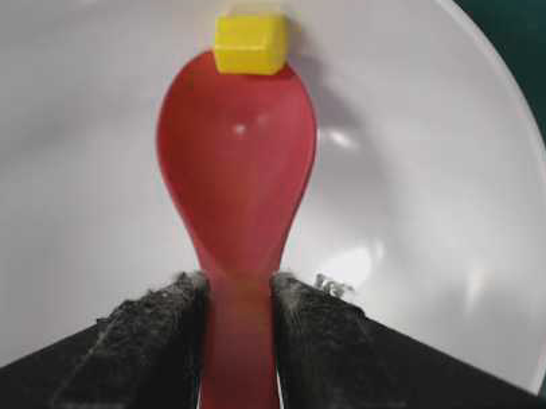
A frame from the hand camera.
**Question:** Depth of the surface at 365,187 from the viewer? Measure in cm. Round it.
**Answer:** about 24 centimeters

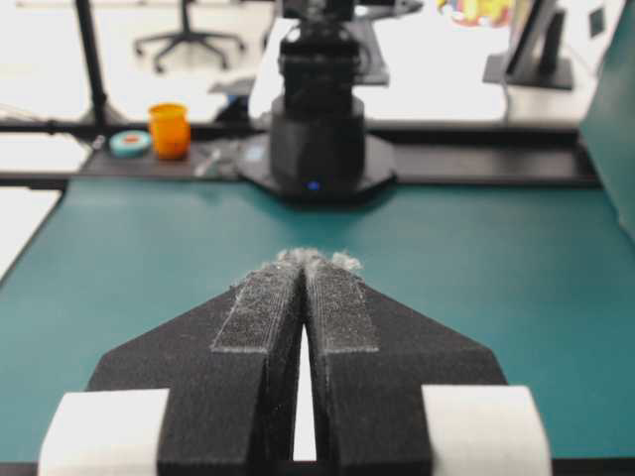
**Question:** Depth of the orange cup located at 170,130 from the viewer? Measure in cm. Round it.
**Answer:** about 91 centimeters

